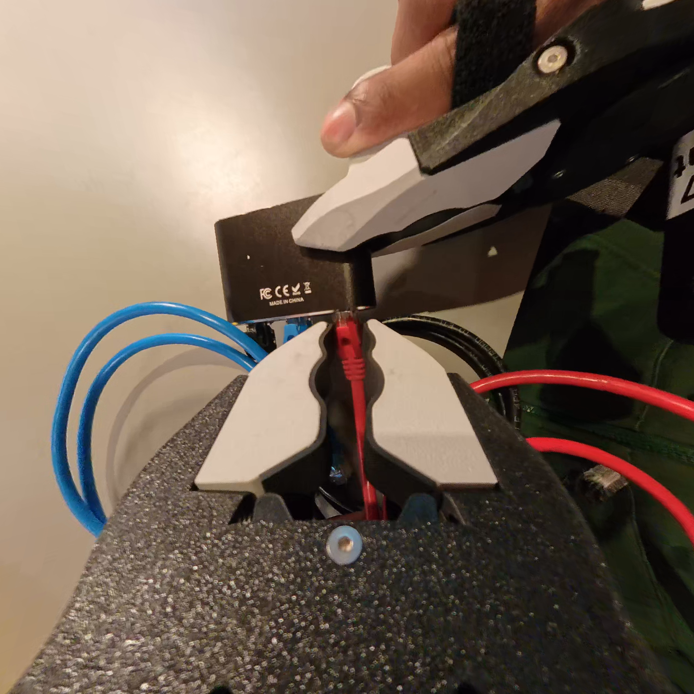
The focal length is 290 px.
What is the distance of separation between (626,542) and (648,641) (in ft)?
0.23

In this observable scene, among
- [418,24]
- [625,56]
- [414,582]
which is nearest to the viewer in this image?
[414,582]

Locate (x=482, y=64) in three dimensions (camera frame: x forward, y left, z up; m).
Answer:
(0.084, -0.039, 0.082)

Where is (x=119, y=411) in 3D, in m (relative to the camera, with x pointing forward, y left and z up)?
(0.191, 0.149, -0.043)

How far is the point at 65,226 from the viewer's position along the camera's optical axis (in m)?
0.23

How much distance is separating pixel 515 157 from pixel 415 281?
80mm

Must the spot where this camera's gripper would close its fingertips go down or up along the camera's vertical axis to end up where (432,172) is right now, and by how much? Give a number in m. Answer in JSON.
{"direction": "up", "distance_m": 0.044}

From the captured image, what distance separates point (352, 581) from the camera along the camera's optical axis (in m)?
0.04

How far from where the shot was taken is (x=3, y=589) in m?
0.18

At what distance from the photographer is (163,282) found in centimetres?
20.1

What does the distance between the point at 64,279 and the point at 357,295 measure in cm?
23.6

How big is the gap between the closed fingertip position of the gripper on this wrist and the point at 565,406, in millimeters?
188

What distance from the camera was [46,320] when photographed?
0.21m

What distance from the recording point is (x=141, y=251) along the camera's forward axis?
20.8 cm

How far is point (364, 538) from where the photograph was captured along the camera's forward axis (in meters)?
0.05

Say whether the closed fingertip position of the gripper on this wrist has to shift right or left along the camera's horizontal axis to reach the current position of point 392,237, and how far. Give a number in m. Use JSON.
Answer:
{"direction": "right", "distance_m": 0.022}

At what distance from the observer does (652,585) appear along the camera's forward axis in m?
0.18

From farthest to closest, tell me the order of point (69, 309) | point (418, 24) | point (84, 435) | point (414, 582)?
point (69, 309) > point (84, 435) > point (418, 24) > point (414, 582)

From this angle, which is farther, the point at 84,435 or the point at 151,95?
the point at 151,95

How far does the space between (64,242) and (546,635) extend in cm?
32.7

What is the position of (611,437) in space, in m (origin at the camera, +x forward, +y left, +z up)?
(0.183, -0.166, -0.057)

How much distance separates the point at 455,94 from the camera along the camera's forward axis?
0.09 metres

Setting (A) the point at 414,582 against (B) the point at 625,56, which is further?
(B) the point at 625,56

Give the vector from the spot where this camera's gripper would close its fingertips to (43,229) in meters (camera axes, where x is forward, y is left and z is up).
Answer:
(0.085, 0.237, 0.082)

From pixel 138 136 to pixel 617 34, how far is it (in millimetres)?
289

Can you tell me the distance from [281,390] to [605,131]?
0.13 metres

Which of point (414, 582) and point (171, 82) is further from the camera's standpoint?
point (171, 82)
